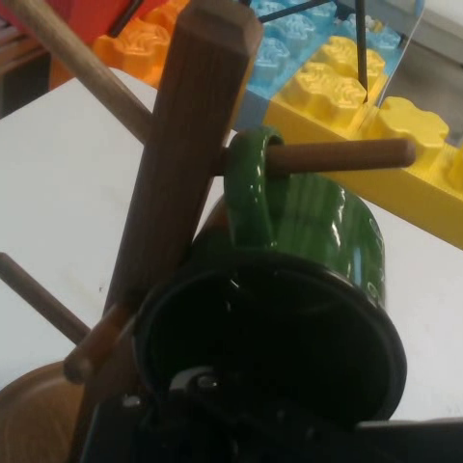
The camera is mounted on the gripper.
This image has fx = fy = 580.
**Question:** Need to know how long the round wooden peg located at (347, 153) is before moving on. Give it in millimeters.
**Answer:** I'd say 40 millimeters.

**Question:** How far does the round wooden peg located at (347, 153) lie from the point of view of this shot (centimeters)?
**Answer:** Close to 15.6 centimeters.

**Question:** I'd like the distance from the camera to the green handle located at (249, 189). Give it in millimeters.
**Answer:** Close to 155 millimeters.

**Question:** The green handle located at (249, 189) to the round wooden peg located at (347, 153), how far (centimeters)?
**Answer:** I get 2.8 centimeters.

